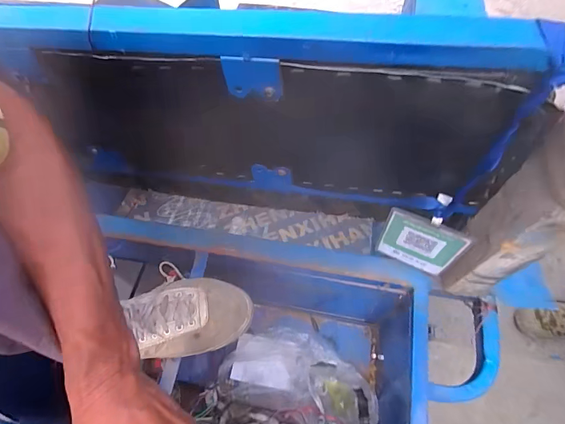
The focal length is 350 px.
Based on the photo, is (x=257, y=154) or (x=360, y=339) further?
(x=360, y=339)

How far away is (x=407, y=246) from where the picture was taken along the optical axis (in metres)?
0.47

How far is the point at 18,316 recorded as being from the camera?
0.815 ft

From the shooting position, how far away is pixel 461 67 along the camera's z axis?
252 mm

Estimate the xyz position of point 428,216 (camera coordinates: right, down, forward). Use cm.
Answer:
(16.2, 0.6, 39.7)

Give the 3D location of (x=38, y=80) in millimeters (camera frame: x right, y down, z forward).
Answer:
(-242, -130, 335)

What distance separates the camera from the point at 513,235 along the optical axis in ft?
1.06

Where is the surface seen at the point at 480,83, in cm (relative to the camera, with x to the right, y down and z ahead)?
(14.4, -9.3, 26.0)

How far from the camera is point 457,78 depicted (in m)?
0.26

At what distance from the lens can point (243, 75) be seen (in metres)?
0.29

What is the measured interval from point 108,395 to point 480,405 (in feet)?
3.02

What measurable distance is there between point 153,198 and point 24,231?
19.55 inches

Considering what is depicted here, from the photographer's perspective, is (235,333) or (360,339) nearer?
(235,333)

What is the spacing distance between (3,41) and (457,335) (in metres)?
1.04

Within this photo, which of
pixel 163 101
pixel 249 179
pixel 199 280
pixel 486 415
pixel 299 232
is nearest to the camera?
pixel 163 101

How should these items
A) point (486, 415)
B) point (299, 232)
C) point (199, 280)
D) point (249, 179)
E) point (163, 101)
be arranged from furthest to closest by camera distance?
1. point (486, 415)
2. point (299, 232)
3. point (199, 280)
4. point (249, 179)
5. point (163, 101)

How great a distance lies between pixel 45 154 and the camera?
0.29m

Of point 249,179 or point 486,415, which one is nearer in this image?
point 249,179

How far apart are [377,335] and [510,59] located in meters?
0.61

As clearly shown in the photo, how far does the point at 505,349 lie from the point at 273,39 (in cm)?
100.2

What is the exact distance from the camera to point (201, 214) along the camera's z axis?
2.417 feet

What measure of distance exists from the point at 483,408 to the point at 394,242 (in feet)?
2.19

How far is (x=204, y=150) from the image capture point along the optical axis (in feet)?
1.37
